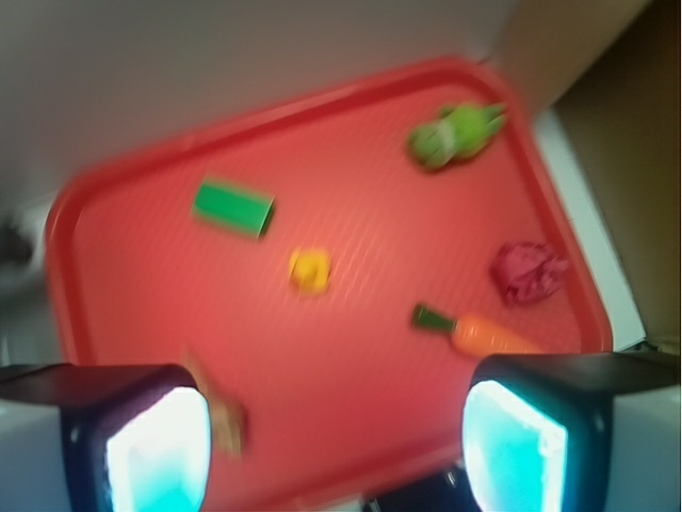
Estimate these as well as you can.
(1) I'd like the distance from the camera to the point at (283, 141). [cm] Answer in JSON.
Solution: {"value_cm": 30.6}
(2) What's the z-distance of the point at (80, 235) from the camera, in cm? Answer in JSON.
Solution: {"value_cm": 30.3}
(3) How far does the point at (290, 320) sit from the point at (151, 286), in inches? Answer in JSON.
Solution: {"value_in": 4.8}
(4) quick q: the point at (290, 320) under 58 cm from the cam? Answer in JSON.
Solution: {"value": true}
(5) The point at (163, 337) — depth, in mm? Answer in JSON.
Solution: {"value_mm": 286}
